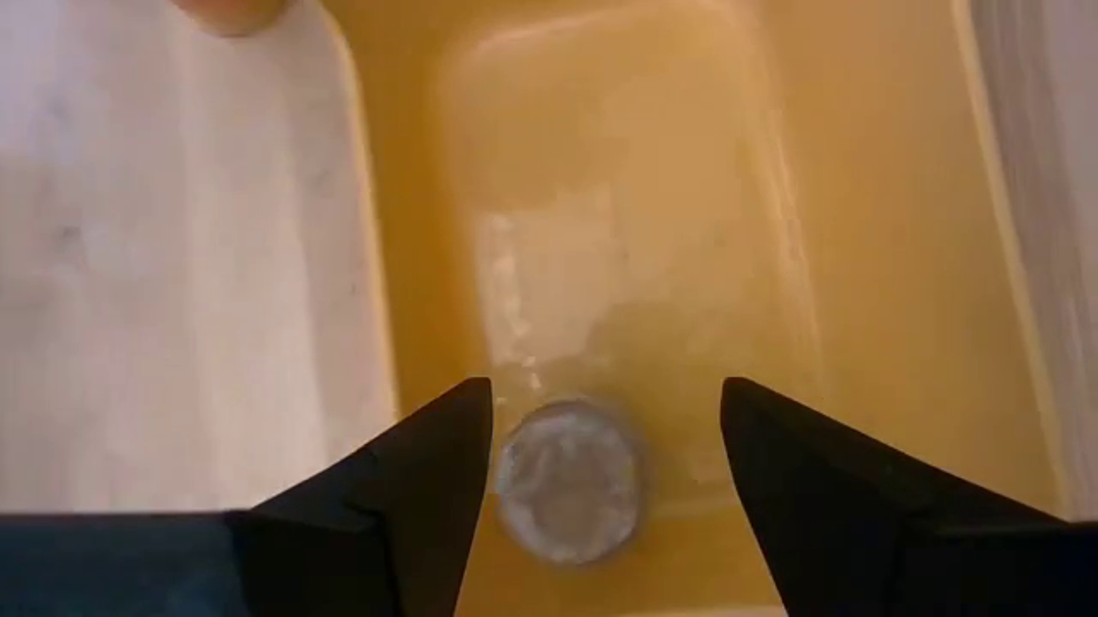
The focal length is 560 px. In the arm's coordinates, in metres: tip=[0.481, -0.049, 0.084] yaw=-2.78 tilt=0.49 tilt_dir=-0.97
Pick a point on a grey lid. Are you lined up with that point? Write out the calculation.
Grey lid: pixel (572, 480)
Going straight down, the gripper lands at: (609, 405)
Error right in the image ≈ -0.009 m
Error up in the image ≈ -0.017 m
Image right, in the arm's axes = (cos(yaw), sin(yaw)) = (cos(-2.78), sin(-2.78)) = (-0.935, -0.354)
Image up, in the arm's axes = (-sin(yaw), cos(yaw)) = (0.354, -0.935)
Move = error right × image right + error up × image up = -0.009 × (-0.935, -0.354) + (-0.017) × (0.354, -0.935) = (0.002, 0.019) m
Target = tip + move = (0.481, -0.049) + (0.002, 0.019) = (0.483, -0.030) m
Distance to move = √(0.002² + 0.019²) = 0.019 m
Lined up (within 0.02 m)? 0.019 < 0.02, so yes
